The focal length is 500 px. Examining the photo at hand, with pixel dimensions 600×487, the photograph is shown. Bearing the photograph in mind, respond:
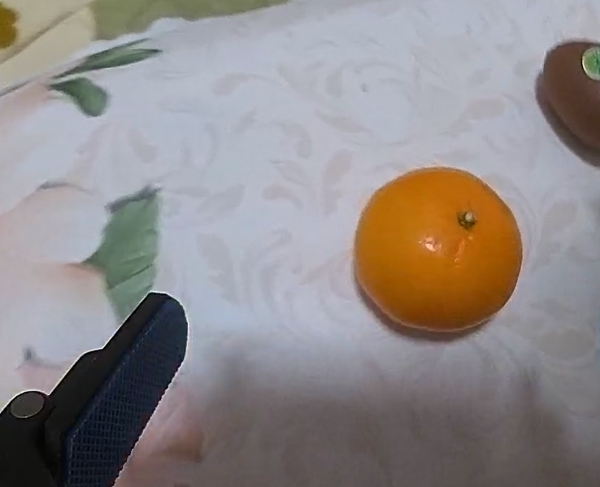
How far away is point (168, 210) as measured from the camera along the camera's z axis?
20.5 cm

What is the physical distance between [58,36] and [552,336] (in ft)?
1.779

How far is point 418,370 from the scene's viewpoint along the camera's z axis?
180 millimetres

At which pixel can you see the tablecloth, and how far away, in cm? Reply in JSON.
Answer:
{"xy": [319, 116], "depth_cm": 22.0}

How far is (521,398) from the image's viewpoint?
0.571 feet

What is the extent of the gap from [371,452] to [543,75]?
0.608ft

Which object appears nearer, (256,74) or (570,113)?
(570,113)

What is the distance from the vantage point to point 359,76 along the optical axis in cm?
22.8

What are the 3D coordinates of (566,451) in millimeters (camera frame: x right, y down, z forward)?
(98, 87, 165)

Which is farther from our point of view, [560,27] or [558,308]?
[560,27]

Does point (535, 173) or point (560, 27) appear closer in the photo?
point (535, 173)

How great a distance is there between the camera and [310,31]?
0.238 metres

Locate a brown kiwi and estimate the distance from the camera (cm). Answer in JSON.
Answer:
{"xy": [595, 97], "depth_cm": 18.4}

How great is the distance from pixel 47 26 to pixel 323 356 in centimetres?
50.2

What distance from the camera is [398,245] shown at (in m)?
0.153

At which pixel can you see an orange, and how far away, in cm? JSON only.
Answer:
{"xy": [438, 260], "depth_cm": 14.9}

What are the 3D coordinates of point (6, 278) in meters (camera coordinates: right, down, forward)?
(-0.130, 0.021, 0.193)

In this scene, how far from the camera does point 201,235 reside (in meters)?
0.201

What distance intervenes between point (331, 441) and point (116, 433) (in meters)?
0.103

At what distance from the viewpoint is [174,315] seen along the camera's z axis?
0.374ft
